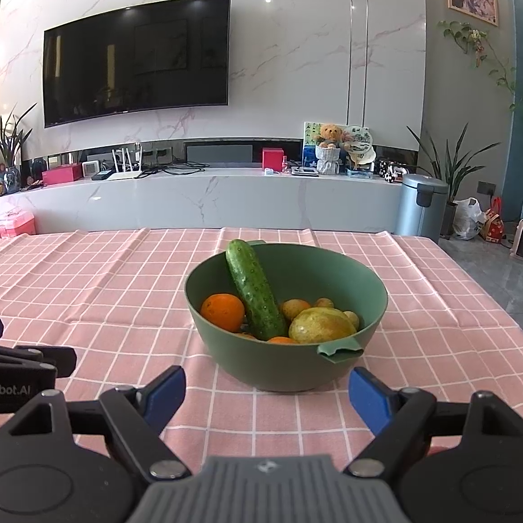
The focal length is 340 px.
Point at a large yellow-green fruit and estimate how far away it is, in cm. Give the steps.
Location: (317, 324)
Edges: (290, 325), (352, 325)
Apparent size = 352 - 290 = 62 px
Real size ≈ 5.7 cm
Distance from the camera = focal length × real size / apparent size = 340 × 5.7 / 62 = 31.3 cm
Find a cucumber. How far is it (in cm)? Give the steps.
Location: (267, 322)
Edges: (239, 294), (269, 284)
Apparent size = √((269 - 239)² + (294 - 284)²) = 32 px
Real size ≈ 3.2 cm
Distance from the camera = focal length × real size / apparent size = 340 × 3.2 / 32 = 34.0 cm
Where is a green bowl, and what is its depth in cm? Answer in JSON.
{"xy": [299, 271], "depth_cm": 40.7}
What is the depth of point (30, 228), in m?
1.727
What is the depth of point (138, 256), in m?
0.566
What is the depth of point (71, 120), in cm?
163.8
